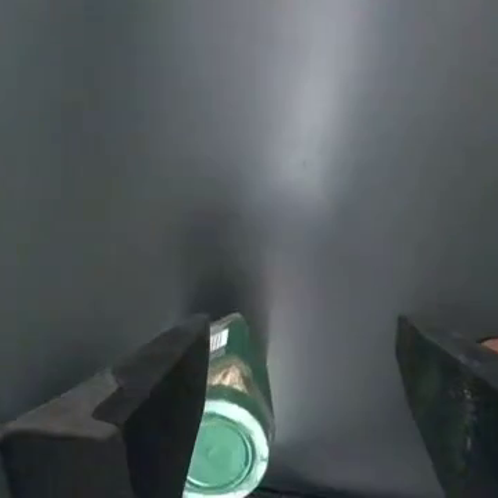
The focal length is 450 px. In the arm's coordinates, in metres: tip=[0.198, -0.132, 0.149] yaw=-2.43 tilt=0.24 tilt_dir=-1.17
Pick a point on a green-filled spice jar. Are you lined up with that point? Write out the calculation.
Green-filled spice jar: at (230, 410)
Spot straight below the gripper: (264, 255)
Offset right in the image ≈ -0.019 m
Offset up in the image ≈ -0.039 m
Image right, in the arm's axes = (cos(yaw), sin(yaw)) = (cos(-2.43), sin(-2.43)) = (-0.757, -0.653)
Image up, in the arm's axes = (-sin(yaw), cos(yaw)) = (0.653, -0.757)
Move = offset right × image right + offset up × image up = -0.019 × (-0.757, -0.653) + (-0.039) × (0.653, -0.757) = (-0.011, 0.042) m
Target = tip + move = (0.198, -0.132) + (-0.011, 0.042) = (0.187, -0.090) m
Length of the move = √((-0.011)² + 0.042²) = 0.043 m
Lined up (within 0.02 m)? 0.043 ≥ 0.02, so no
